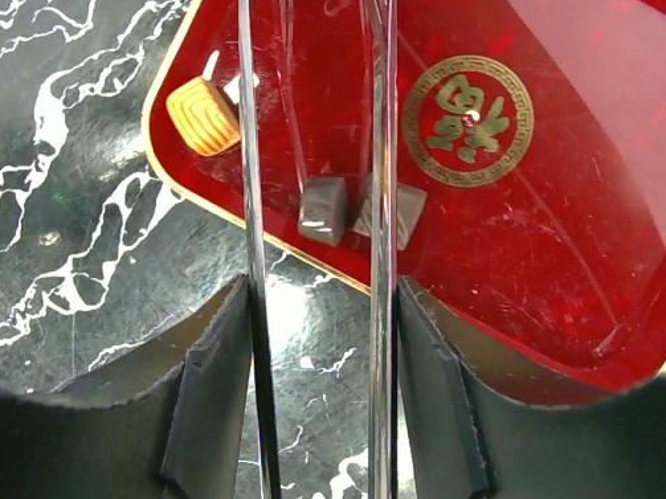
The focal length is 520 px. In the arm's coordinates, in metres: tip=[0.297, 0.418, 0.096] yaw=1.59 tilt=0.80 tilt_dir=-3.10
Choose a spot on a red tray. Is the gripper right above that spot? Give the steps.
Red tray: at (580, 234)
Spot straight below the gripper: (328, 256)
Offset right in the picture ≈ 0.109 m
Offset up in the picture ≈ 0.006 m
Picture right, in the arm's axes = (cos(yaw), sin(yaw)) = (cos(1.59), sin(1.59)) = (-0.019, 1.000)
Picture up, in the arm's axes = (-sin(yaw), cos(yaw)) = (-1.000, -0.019)
Move = offset right × picture right + offset up × picture up = 0.109 × (-0.019, 1.000) + 0.006 × (-1.000, -0.019) = (-0.008, 0.109) m
Goal = tip + move = (0.297, 0.418) + (-0.008, 0.109) = (0.289, 0.527) m
Length of the move = √((-0.008)² + 0.109²) = 0.109 m
Lined up (within 0.02 m)? 0.109 ≥ 0.02, so no
